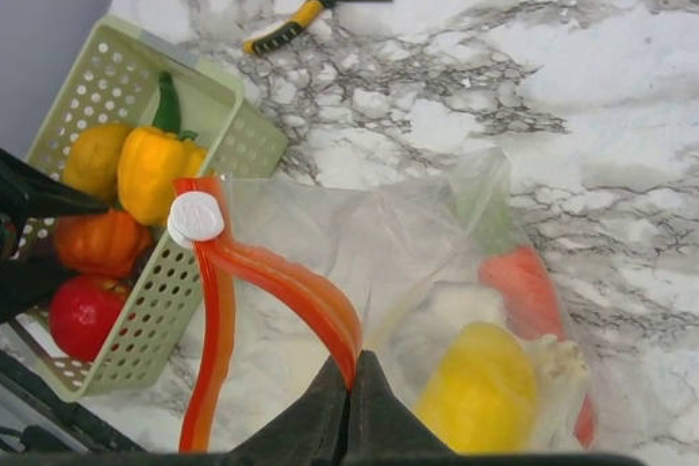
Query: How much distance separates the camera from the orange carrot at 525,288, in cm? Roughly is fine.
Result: about 34cm
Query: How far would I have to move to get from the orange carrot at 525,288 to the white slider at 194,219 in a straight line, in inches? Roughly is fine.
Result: about 10in
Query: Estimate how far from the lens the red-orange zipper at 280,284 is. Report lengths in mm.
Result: about 130mm
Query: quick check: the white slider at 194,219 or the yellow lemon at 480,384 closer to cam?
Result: the white slider
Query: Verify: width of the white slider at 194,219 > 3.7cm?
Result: nope
